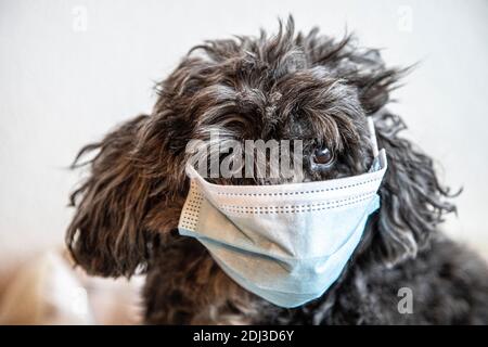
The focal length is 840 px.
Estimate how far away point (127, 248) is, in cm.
65.3
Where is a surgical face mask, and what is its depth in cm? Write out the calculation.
Location: (284, 230)
Edge pixels: (182, 234), (377, 206)
Apparent size = √((377 - 182)² + (234 - 206)²) = 197 px
Physical size ≈ 13.5 cm
Depth = focal length × physical size / apparent size = 840 × 13.5 / 197 = 57.6 cm
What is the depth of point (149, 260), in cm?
67.5
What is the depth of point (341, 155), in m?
0.598
